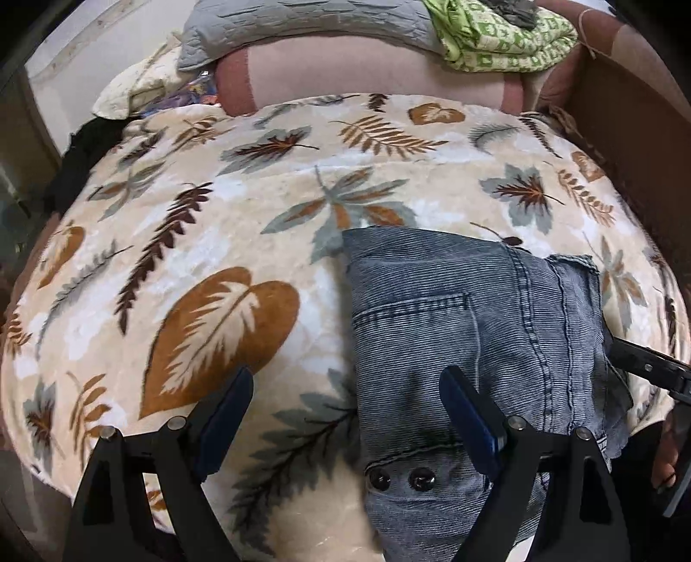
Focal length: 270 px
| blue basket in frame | false |
